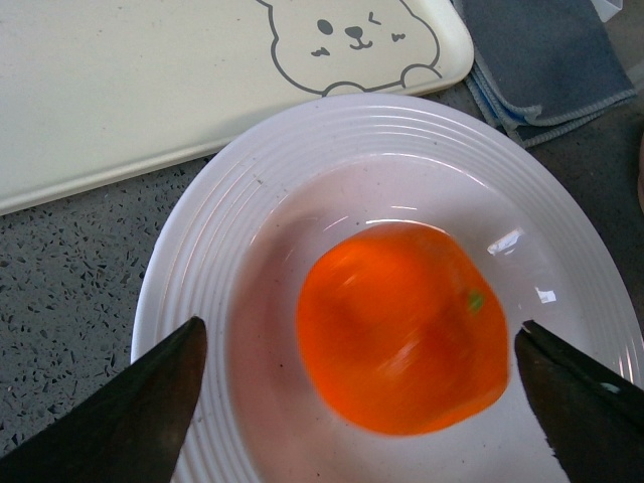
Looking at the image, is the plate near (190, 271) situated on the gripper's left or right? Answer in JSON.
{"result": "left"}
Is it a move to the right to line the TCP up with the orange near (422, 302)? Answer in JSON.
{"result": true}
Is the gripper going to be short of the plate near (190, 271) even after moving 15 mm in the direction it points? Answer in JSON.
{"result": true}
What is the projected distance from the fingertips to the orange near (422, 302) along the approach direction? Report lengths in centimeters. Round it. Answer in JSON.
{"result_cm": 2}
